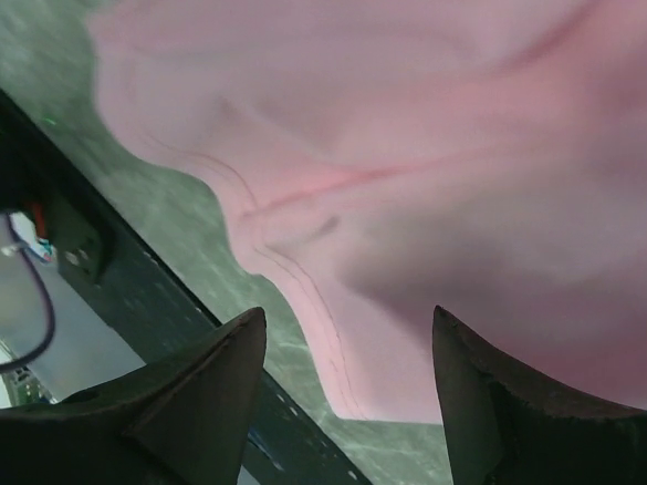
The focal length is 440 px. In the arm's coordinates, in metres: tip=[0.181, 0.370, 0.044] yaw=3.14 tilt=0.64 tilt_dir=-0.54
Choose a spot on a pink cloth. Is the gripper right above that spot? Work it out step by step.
Pink cloth: pixel (492, 161)
Where the gripper would land: (388, 278)
Gap right in the picture: about 0.033 m
Gap up in the picture: about 0.053 m
Picture right, in the arm's axes = (cos(yaw), sin(yaw)) = (cos(3.14), sin(3.14)) = (-1.000, 0.002)
Picture up, in the arm's axes = (-sin(yaw), cos(yaw)) = (-0.002, -1.000)
Move = gap right * picture right + gap up * picture up = 0.033 * (-1.000, 0.002) + 0.053 * (-0.002, -1.000) = (-0.033, -0.053) m
Target = tip + move = (0.181, 0.370) + (-0.033, -0.053) = (0.148, 0.317) m
Length of the move = sqrt((-0.033)^2 + (-0.053)^2) = 0.062 m
Lined up (within 0.02 m)? 0.062 >= 0.02, so no
